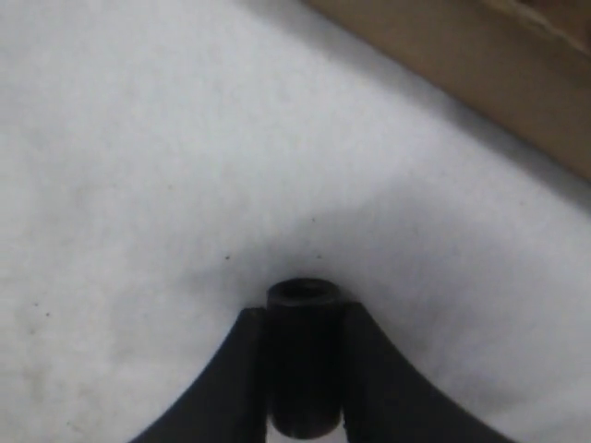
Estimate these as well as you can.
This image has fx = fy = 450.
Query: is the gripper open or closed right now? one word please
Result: closed
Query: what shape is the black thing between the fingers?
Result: it's shaped like a short cylinder.
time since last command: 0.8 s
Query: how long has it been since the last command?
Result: 0.8 seconds
Query: I'm wondering how far the spot at pixel [303, 360] is from the spot at pixel [440, 170]. Use centimeters.
Result: around 5.7 cm
Query: Report the depth value at the spot at pixel [192, 173]. Use centimeters.
Result: around 11.2 cm
Query: Distance of the spot at pixel [162, 34] relative to the spot at pixel [192, 173], in centimeters?
Result: around 3.3 cm
Query: How far does the camera sit from the spot at pixel [303, 360], in centimeters?
Result: around 10.1 cm
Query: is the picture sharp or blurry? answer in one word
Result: blurry
